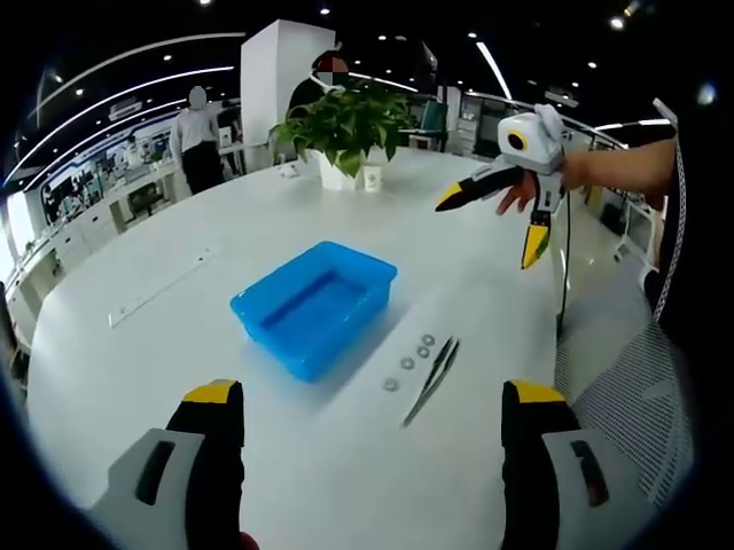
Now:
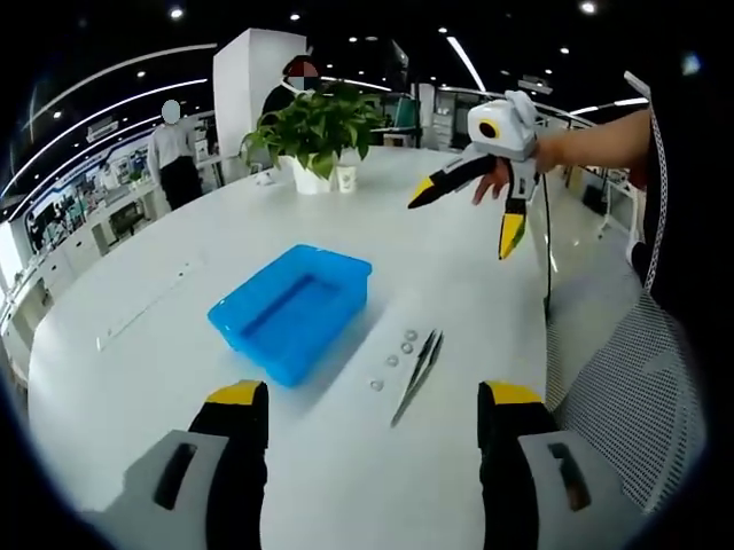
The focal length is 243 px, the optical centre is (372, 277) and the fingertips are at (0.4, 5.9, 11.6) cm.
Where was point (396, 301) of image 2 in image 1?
[416, 306]
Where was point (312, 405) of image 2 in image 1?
[328, 400]
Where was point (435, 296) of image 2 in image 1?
[454, 303]
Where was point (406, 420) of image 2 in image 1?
[418, 421]
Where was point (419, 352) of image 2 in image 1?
[435, 357]
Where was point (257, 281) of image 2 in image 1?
[281, 274]
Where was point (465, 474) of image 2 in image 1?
[472, 476]
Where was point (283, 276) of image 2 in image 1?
[307, 272]
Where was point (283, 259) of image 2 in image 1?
[308, 255]
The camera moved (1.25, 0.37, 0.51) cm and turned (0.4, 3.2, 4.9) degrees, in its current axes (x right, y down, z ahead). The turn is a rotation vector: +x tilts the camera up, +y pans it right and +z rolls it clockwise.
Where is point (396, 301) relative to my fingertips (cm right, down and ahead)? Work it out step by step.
Match in image 1: (416, 306)
Lens distortion: small
With the camera's turn undone = (416, 306) rotated by (-0.4, -3.2, -4.9) degrees = (405, 304)
Shift in x = 405 − 396 = 9 px, too small to triangulate
Depth ≈ 31.3 cm
Right of the camera = (x − centre x) × depth / focal length = (396 − 372) × 31.3 / 243 = 3.1 cm
Down from the camera = (y − centre y) × depth / focal length = (301 − 277) × 31.3 / 243 = 3.1 cm
From the fingertips = (right, down, depth) − fingertips = (3.1, 3.1, 31.3) − (0.4, 5.9, 11.6) = (2.7, -2.8, 19.7) cm
Between the fingers? no
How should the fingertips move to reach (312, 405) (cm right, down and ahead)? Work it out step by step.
Match in image 1: (328, 400)
Lens distortion: too large to triangulate
Depth ≈ 20.0 cm
Right of the camera ≈ -5.6 cm
Down from the camera ≈ 12.0 cm
From the fingertips = (right, down, depth) − fingertips = (-5.6, 12.0, 20.0) − (0.4, 5.9, 11.6) = (-6.0, 6.1, 8.4) cm
Between the fingers? no
